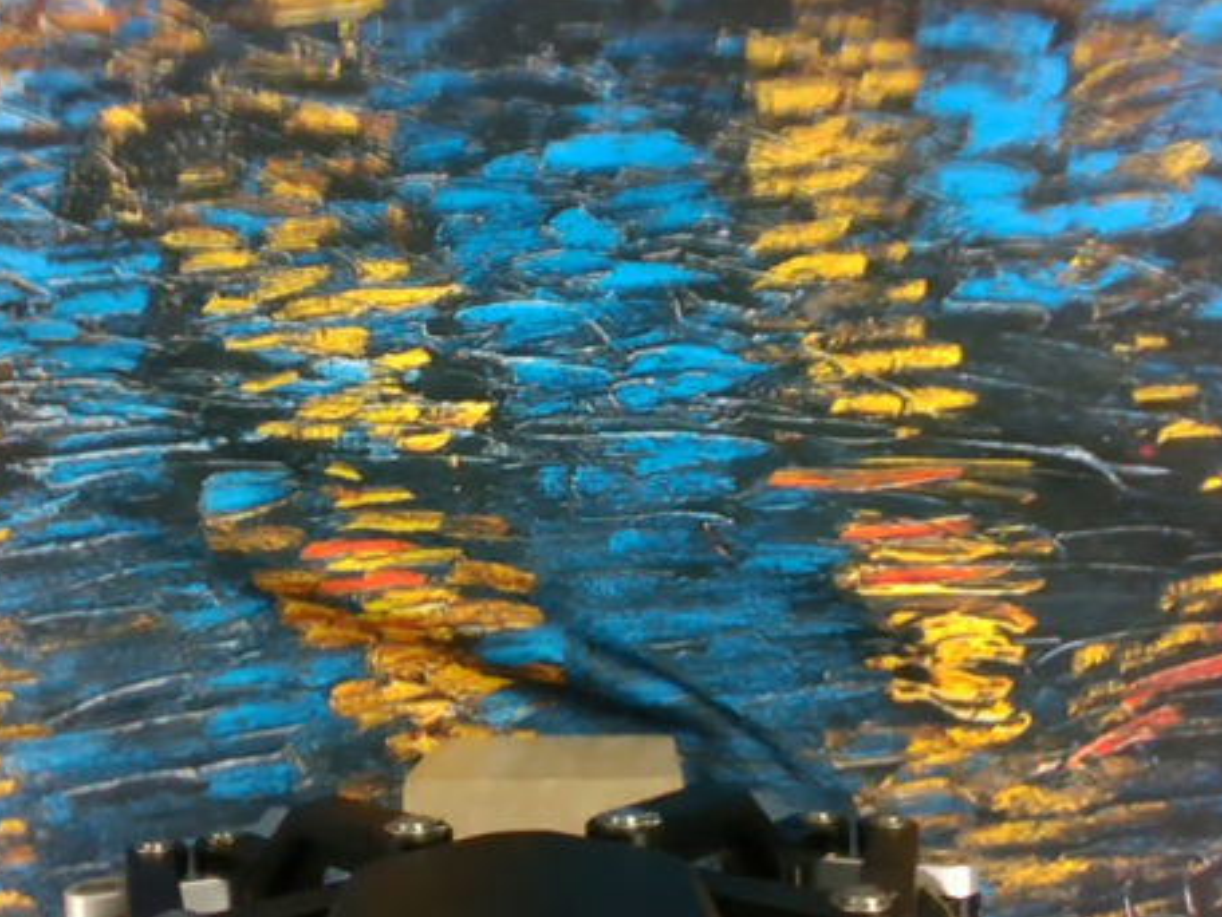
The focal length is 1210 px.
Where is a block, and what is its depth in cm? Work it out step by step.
Location: (497, 784)
Endpoints: (405, 791), (681, 778)
Span in the image = sqrt((681 - 405)**2 + (791 - 778)**2) = 276 px
Physical span ~ 6.0 cm
Depth = focal length * physical span / span in the image = 1210 * 6.0 / 276 = 26.3 cm
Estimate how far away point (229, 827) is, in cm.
31.9
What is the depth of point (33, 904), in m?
0.321
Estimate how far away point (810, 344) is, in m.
0.315
